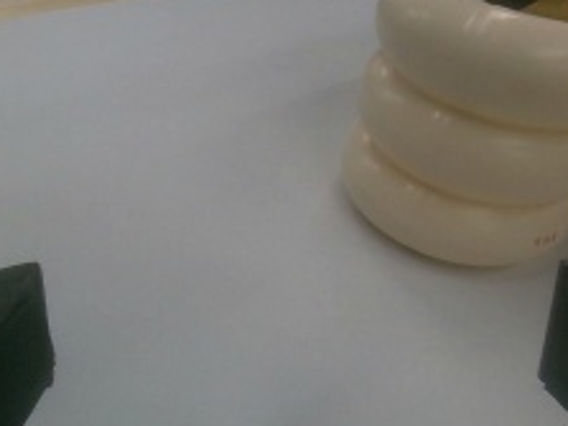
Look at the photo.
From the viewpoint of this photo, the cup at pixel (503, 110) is 18.8 centimetres away.
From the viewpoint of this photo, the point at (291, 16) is 43.4 centimetres away.
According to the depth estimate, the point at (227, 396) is 17.2 centimetres from the camera.
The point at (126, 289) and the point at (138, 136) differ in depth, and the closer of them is the point at (126, 289).
